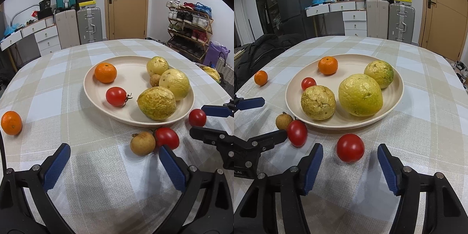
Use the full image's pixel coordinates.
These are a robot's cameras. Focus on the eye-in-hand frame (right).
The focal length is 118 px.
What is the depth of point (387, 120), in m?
0.160
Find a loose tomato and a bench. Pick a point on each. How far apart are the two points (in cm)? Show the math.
Loose tomato: at (350, 148), depth: about 11.2 cm
Bench: at (430, 138), depth: about 13.6 cm
Difference in the image plane: about 11.4 cm
Depth difference = 13.6 - 11.2 = 2.4 cm
Distance = sqrt(difference in the image plane^2 + depth difference^2) = sqrt(11.4^2 + 2.4^2) = 11.6 cm
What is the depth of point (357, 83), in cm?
12.8
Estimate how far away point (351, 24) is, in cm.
154.7
